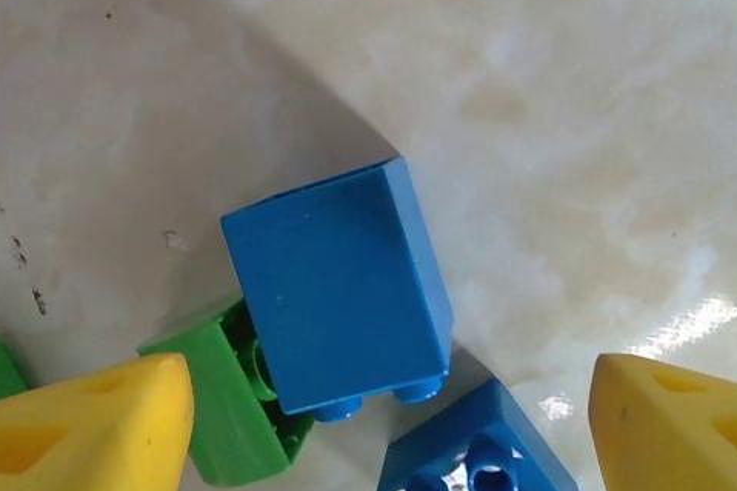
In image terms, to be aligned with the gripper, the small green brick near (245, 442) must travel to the right.
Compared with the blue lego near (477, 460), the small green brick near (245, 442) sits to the left in the photo.
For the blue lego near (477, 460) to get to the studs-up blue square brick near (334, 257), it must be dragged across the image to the left.
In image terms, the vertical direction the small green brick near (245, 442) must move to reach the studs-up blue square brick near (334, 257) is up.
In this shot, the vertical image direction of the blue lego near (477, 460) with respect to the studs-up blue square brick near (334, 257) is down.
